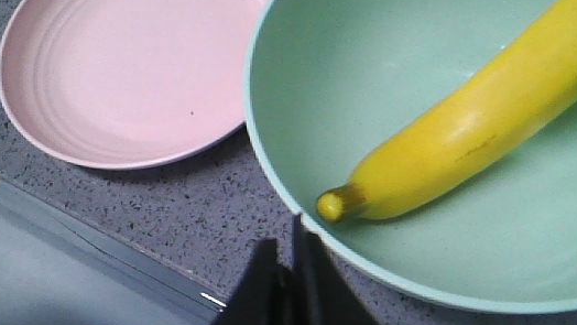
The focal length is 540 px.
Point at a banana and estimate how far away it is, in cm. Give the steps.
Pixel: (492, 111)
Endpoints: (475, 73), (529, 137)
Size in pixels = √((529 − 475)² + (137 − 73)²) = 84 px
True size ≈ 3.9 cm
Depth = focal length × true size / size in pixels = 540 × 3.9 / 84 = 25.1 cm
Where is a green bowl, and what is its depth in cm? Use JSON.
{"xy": [404, 44], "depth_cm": 31.3}
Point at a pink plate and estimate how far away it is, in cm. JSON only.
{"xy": [134, 40], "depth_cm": 37.7}
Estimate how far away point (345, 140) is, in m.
0.29
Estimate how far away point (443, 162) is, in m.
0.26
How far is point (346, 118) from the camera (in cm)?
29.9
